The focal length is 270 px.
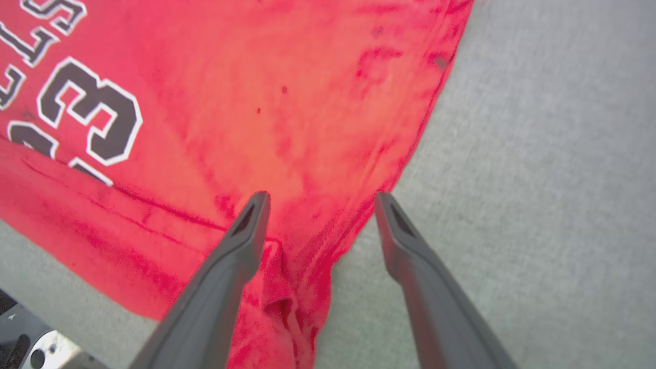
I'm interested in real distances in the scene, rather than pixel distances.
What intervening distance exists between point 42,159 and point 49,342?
391 millimetres

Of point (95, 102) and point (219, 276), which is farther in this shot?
point (95, 102)

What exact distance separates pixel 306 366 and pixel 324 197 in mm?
84

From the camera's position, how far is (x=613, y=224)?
139 mm

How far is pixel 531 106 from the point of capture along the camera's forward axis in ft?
0.492

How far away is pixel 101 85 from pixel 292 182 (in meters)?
0.135

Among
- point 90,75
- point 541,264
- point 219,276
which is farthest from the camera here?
point 90,75

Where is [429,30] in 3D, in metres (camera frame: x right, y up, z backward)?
(0.058, 0.088, -0.155)

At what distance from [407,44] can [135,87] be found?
6.33 inches

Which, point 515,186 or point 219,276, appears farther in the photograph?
point 515,186

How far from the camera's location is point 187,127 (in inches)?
5.84

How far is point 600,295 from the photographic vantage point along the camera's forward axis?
0.133m

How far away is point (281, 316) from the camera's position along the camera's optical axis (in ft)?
0.439

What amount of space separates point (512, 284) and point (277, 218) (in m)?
0.122

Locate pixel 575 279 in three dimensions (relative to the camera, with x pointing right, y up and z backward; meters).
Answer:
(0.124, -0.047, -0.134)

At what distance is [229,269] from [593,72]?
8.59 inches

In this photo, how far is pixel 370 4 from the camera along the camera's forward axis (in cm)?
15.7

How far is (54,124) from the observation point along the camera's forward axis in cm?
15.5

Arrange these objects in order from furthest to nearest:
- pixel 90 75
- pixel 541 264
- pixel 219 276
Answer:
pixel 90 75
pixel 541 264
pixel 219 276

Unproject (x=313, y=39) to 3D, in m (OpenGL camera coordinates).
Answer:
(-0.009, 0.084, -0.154)

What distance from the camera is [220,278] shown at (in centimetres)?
7.0

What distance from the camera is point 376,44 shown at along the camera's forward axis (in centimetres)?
15.2
